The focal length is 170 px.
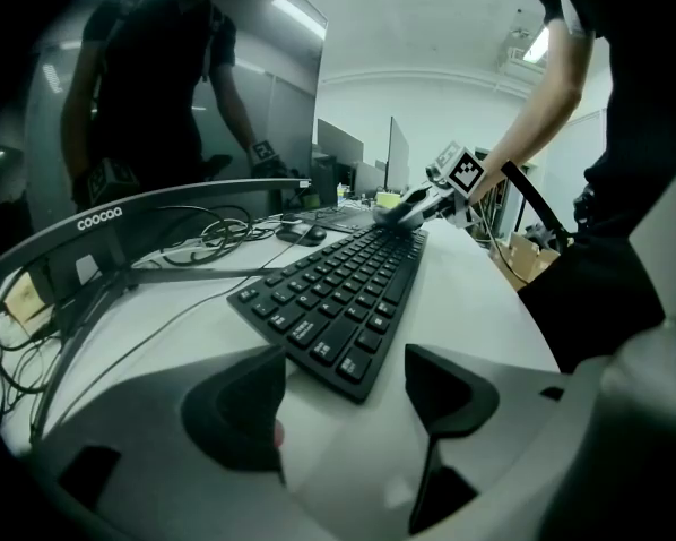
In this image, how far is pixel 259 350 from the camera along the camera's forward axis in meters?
0.070

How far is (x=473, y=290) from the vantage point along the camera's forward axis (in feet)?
0.678

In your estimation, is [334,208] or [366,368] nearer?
[366,368]

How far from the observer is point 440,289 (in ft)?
0.676

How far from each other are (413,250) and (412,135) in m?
3.079

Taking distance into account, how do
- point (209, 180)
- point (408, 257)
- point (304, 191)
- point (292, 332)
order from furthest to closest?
point (304, 191)
point (408, 257)
point (209, 180)
point (292, 332)

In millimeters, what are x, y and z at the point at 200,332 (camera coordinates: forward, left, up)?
(123, 120, -54)

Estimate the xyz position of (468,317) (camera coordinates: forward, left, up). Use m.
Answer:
(0.157, -0.144, -0.053)

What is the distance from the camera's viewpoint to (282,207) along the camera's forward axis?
1.577 feet

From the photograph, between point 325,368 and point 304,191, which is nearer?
point 325,368

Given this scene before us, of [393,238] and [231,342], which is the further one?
[393,238]

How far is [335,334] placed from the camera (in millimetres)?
114

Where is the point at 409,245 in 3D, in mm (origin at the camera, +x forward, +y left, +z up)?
(295, -132, 47)

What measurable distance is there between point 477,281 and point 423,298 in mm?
136

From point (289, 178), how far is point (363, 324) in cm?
26.2

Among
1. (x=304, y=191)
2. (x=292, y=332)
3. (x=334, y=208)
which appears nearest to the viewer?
(x=292, y=332)

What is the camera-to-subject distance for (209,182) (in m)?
0.155

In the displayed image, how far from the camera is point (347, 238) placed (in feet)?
0.885

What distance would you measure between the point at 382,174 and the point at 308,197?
997 millimetres

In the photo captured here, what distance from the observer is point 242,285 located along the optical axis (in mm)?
186

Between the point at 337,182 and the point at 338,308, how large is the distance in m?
0.670

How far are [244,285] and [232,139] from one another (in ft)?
0.589

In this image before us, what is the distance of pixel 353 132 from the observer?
2.533 m
